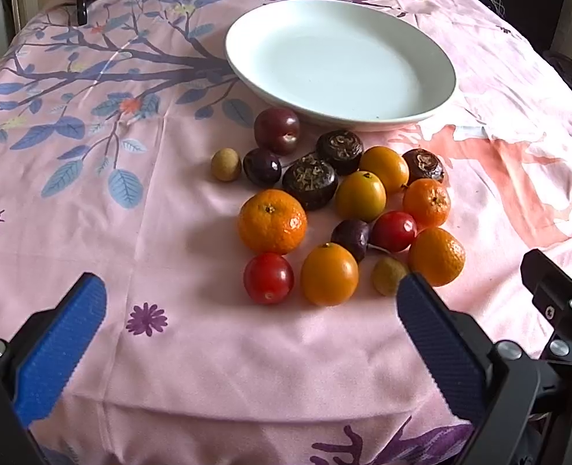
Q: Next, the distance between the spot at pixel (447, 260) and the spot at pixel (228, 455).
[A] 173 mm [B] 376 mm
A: [A]
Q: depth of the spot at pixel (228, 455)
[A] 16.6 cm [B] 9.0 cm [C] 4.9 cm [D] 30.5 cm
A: [A]
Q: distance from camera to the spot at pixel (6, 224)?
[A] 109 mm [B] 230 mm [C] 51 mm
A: [B]
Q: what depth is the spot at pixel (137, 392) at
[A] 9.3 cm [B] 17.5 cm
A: [B]
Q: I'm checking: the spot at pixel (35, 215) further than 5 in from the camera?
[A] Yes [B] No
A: [A]
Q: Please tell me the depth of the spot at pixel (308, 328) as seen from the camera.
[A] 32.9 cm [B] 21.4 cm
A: [B]
